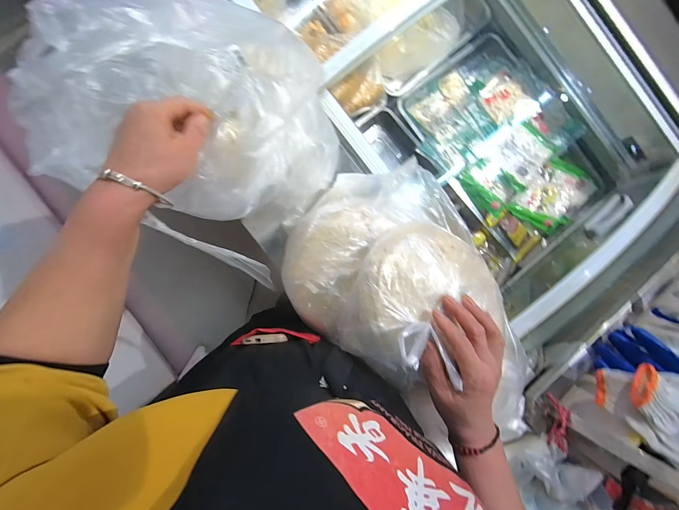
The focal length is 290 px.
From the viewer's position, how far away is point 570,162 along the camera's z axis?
0.839 metres

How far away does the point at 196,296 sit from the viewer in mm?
1110

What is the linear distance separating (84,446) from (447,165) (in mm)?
823

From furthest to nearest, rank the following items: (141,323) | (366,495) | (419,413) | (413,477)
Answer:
(141,323) > (419,413) > (413,477) > (366,495)

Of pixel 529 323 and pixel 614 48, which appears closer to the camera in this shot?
pixel 529 323

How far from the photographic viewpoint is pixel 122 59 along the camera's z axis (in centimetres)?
31.2

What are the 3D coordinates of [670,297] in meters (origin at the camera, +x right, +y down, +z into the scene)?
(0.568, 0.074, 0.493)

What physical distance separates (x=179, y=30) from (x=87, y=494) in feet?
1.422

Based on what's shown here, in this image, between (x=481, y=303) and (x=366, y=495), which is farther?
(x=481, y=303)

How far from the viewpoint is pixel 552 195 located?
782 mm

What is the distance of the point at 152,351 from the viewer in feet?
3.358

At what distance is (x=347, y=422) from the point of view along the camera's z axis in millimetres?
206

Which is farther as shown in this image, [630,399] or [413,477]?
[630,399]

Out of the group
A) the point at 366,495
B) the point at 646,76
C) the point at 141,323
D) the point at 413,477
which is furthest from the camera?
the point at 141,323

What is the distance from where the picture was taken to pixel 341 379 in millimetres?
319

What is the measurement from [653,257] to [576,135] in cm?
43.9

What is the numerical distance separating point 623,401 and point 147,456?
56.8 cm

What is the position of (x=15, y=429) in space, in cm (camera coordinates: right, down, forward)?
(-18.7, 10.1, 16.7)

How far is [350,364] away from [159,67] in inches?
16.43

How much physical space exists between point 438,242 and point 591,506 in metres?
0.563

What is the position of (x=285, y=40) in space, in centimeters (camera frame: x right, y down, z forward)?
(-7.3, -28.9, 38.8)

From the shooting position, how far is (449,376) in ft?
1.027

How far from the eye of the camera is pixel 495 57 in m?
0.836
